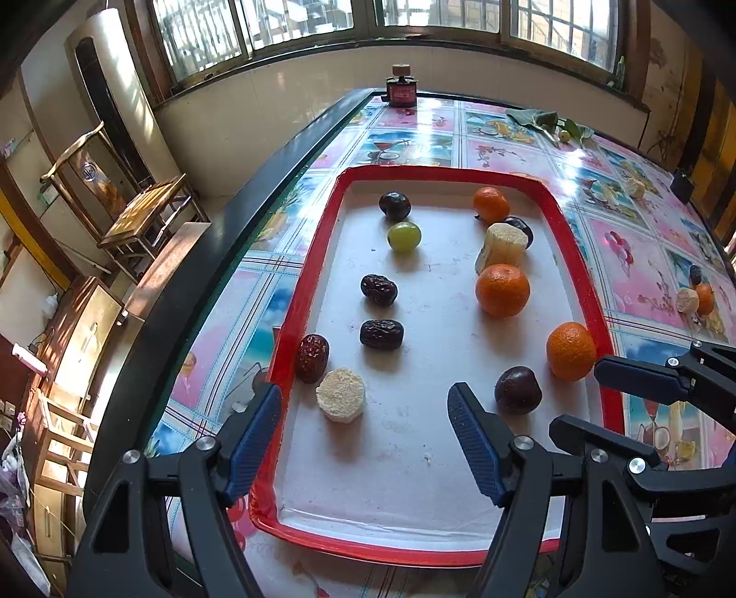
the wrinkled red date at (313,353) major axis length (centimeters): 2.9
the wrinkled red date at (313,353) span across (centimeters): 1.8
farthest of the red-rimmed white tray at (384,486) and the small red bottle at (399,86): small red bottle
